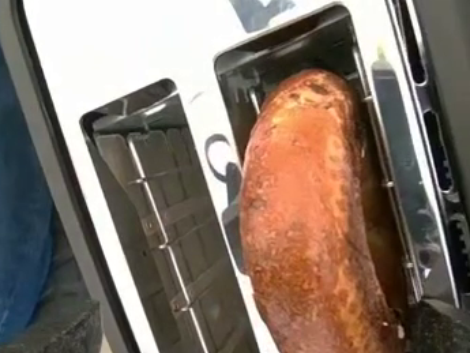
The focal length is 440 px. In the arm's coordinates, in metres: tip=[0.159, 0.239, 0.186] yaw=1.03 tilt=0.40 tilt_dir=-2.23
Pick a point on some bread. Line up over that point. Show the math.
Bread: at (320, 239)
Where the gripper would land: (257, 316)
Error right in the picture: about 0.014 m
Error up in the picture: about 0.024 m
Picture right, in the arm's axes = (cos(yaw), sin(yaw)) = (cos(1.03), sin(1.03)) = (0.515, 0.857)
Picture up, in the arm's axes = (-sin(yaw), cos(yaw)) = (-0.857, 0.515)
Move = error right * picture right + error up * picture up = 0.014 * (0.515, 0.857) + 0.024 * (-0.857, 0.515) = (-0.013, 0.024) m
New position = tip + move = (0.159, 0.239) + (-0.013, 0.024) = (0.146, 0.263) m
Length of the move = sqrt((-0.013)^2 + 0.024^2) = 0.027 m
Lined up to begin with (within 0.02 m)? 0.027 >= 0.02, so no
